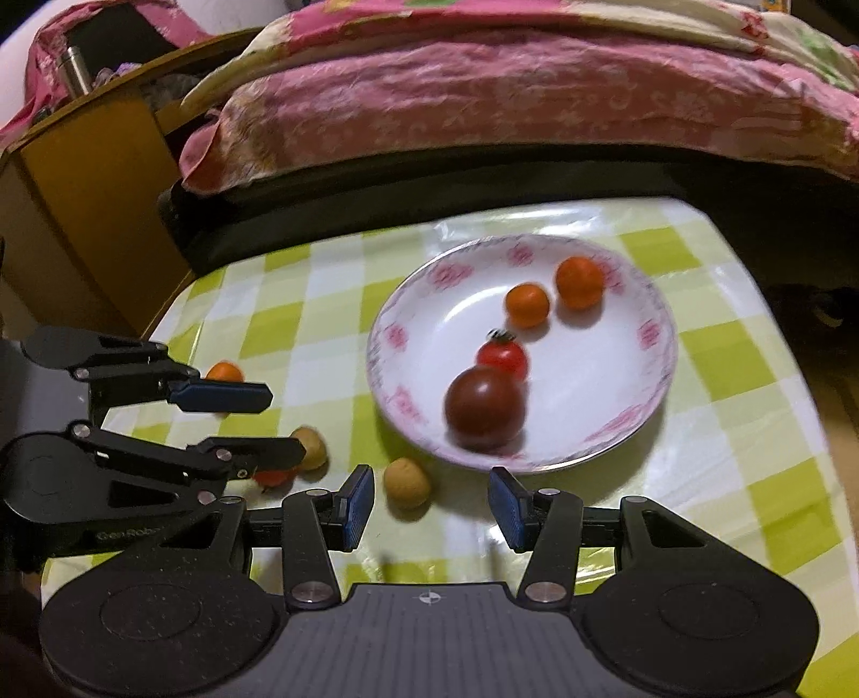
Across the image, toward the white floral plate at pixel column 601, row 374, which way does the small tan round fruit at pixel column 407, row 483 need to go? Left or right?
right
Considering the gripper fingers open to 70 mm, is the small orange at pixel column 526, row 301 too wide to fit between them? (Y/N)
N
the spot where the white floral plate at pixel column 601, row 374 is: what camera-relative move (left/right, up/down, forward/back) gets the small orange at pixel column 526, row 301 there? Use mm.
42 mm to the right / 47 mm down / 21 mm back
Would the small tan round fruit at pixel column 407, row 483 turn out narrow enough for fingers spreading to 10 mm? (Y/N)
N
